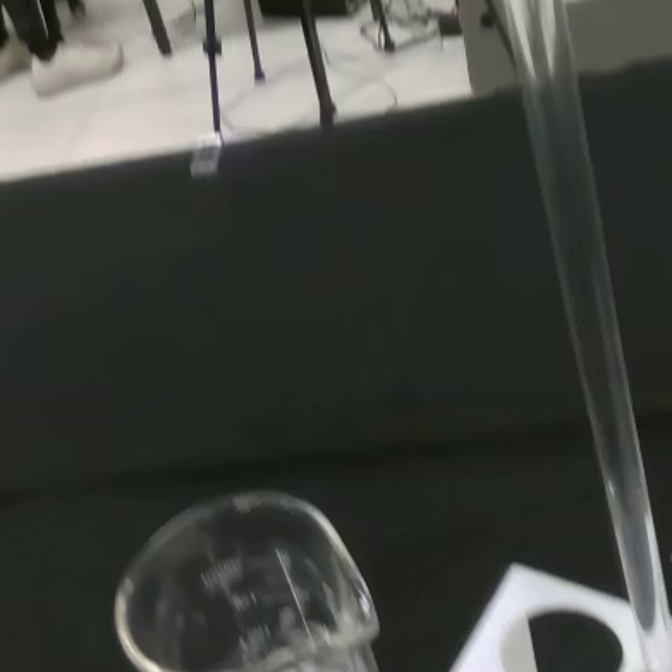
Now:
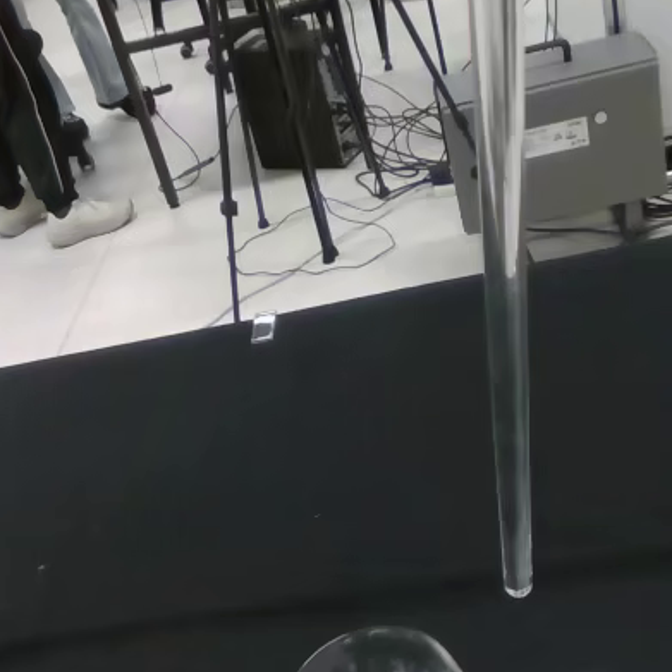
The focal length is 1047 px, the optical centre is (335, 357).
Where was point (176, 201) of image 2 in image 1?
[168, 48]
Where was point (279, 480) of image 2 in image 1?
[202, 327]
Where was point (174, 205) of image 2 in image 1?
[166, 52]
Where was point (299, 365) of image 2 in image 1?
[243, 200]
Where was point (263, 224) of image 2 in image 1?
[259, 77]
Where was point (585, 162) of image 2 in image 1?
[606, 12]
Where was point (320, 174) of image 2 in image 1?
[320, 21]
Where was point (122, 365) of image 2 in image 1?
[46, 196]
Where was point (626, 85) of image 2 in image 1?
out of view
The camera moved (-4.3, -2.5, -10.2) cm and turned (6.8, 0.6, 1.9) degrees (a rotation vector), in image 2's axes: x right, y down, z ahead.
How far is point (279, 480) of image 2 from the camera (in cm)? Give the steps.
Match in image 1: (202, 327)
Lens distortion: small
Without the rotation = (202, 327) rotated by (-6.8, -0.6, -1.9) degrees = (191, 456)
Parallax in x = 191 - 279 = -88 px
Pixels from centre = 191 - 335 = -144 px
Depth = (focal length * move right - pixels from centre * move ahead) / parallax = (1047 * (-4.3) - (-144) * (-10.2)) / (-88) = (-4502.1 - 1468.8) / (-88) = -5970.9 / (-88) = 67.9 cm
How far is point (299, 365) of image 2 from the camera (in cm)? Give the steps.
Match in image 1: (243, 200)
Lens distortion: small
Without the rotation = (243, 200) rotated by (-6.8, -0.6, -1.9) degrees = (230, 329)
Parallax in x = 230 - 299 = -69 px
Pixels from centre = 230 - 335 = -105 px
Depth = (focal length * move right - pixels from centre * move ahead) / parallax = (1047 * (-4.3) - (-105) * (-10.2)) / (-69) = (-4502.1 - 1071) / (-69) = -5573.1 / (-69) = 80.8 cm
